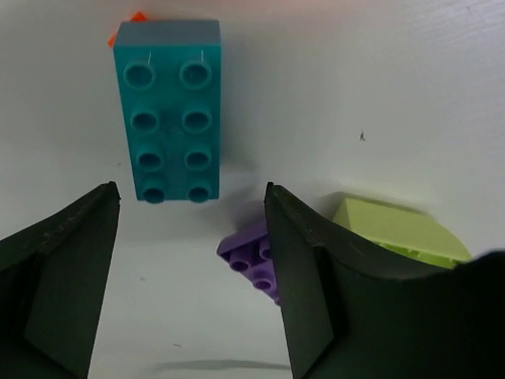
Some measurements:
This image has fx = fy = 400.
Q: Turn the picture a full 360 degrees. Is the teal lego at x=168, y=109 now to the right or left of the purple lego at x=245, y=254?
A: left
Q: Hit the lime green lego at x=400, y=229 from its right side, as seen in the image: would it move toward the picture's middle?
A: yes
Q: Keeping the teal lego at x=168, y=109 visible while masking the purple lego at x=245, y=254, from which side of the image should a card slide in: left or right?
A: right
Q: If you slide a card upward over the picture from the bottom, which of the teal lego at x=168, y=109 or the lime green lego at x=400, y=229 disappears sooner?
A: the lime green lego
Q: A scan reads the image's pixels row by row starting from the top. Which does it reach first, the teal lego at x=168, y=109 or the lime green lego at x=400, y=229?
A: the teal lego
